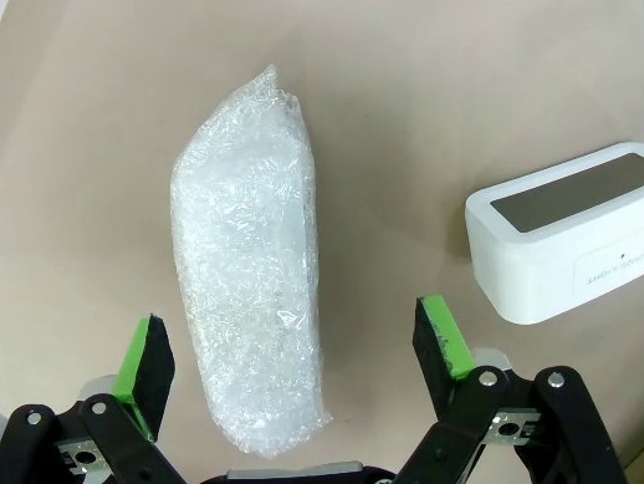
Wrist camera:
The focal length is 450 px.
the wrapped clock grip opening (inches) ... 2.3
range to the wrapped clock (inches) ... 6.7
